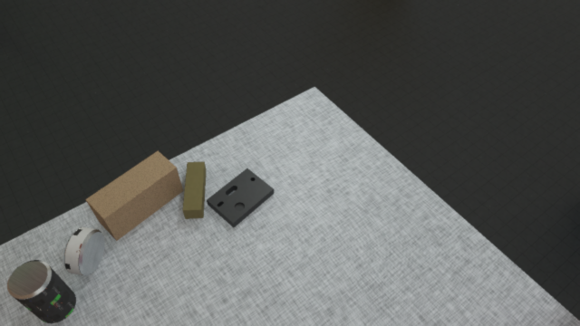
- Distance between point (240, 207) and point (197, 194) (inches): 3.7
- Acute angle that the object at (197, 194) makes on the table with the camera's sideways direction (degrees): 86
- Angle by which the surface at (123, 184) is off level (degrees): 0
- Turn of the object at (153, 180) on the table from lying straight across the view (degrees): 47
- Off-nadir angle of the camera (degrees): 38
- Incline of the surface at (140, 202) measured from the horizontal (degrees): 90
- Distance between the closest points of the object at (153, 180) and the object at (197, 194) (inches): 0.3
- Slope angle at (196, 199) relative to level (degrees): 0
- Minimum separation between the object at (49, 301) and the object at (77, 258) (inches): 0.7
